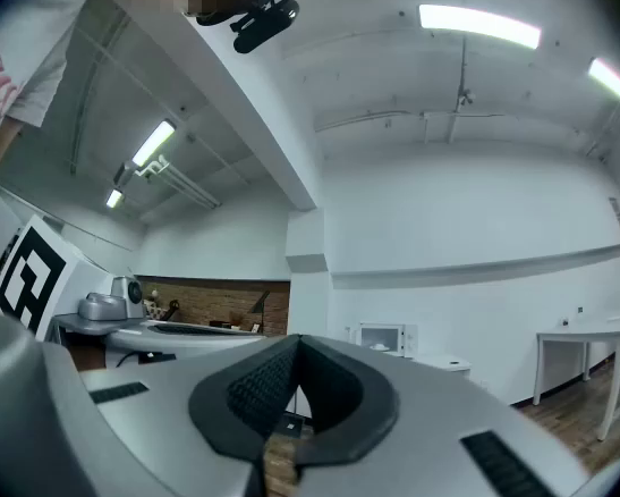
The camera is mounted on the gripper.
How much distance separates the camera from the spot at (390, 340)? The range from the camera to the spot at (390, 340) is 113 cm.
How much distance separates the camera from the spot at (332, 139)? The range from the camera to the spot at (332, 139) is 202 cm.
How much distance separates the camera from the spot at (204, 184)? The range from the camera to the spot at (204, 184) is 278 cm.
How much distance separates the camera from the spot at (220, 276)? The range from the camera to the spot at (220, 276) is 224 cm.
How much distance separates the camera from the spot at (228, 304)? The range from the camera to the spot at (228, 304) is 218 cm.
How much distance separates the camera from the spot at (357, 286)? The range from the camera to the spot at (357, 286) is 167 cm.
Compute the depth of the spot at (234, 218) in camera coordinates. The spot at (234, 218) appears at a camera distance of 256 cm.
